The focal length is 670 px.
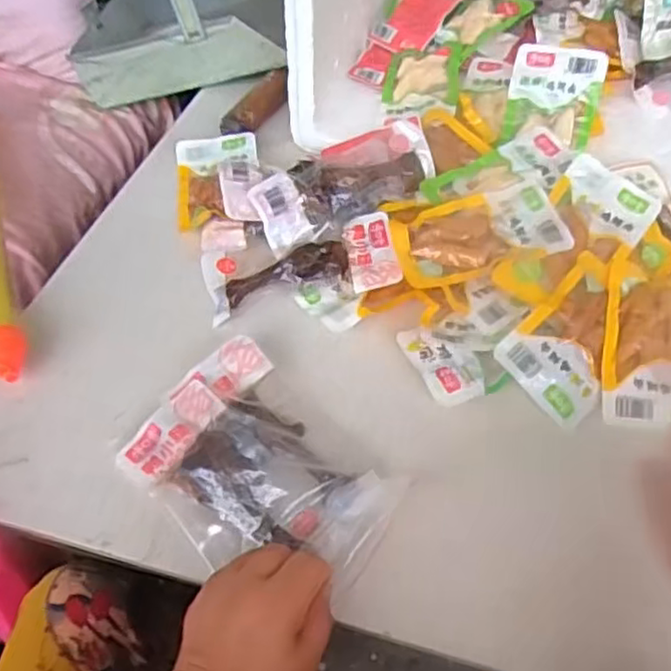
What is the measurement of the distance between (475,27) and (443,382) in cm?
46.5

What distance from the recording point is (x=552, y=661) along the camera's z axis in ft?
1.304

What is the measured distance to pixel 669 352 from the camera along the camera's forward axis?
512 mm

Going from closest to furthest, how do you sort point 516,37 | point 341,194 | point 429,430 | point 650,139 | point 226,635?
point 226,635 → point 429,430 → point 341,194 → point 650,139 → point 516,37

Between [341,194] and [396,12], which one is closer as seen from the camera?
[341,194]

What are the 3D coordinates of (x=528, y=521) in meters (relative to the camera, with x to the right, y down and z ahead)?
(0.129, 0.124, 0.450)

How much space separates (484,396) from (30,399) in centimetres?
33.8

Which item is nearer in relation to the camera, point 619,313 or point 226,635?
point 226,635

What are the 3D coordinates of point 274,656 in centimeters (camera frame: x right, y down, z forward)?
(-3.1, 16.5, 34.5)

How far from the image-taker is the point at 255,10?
0.960 meters

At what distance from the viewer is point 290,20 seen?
608mm

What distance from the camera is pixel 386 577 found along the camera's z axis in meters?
0.420

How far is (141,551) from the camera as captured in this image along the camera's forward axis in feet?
1.414

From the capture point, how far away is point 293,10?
601 millimetres

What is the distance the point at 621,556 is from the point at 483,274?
0.771 ft

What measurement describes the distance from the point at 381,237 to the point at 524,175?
140 millimetres

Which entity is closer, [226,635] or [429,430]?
[226,635]

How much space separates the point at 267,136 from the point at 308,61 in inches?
4.85

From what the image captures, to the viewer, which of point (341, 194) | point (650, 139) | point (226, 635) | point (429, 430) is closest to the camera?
point (226, 635)

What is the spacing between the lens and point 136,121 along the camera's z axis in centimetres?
84.4

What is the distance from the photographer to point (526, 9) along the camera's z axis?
75.6 cm

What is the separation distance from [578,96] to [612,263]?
18.6 centimetres

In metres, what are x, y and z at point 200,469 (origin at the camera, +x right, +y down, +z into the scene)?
(-0.088, 0.087, 0.438)
